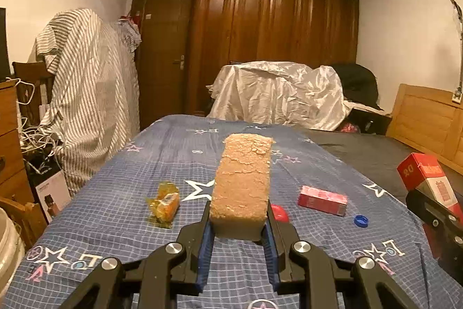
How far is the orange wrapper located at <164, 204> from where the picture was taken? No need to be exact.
Looks like 38cm.

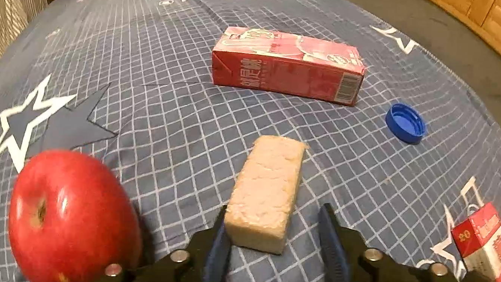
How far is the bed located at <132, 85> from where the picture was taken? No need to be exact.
Looks like 18cm.

